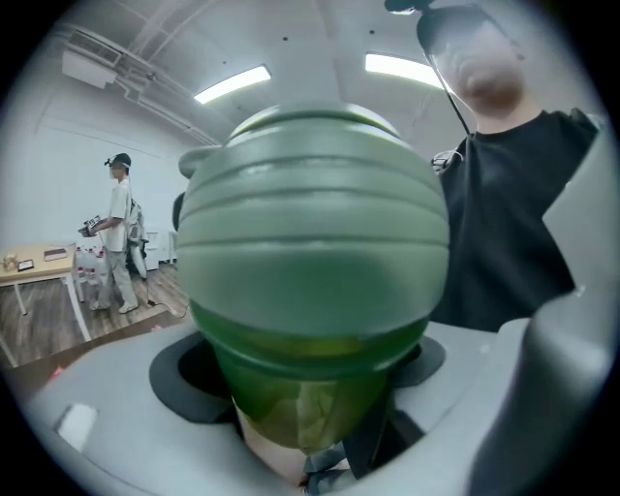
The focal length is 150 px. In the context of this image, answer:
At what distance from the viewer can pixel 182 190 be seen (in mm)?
2584
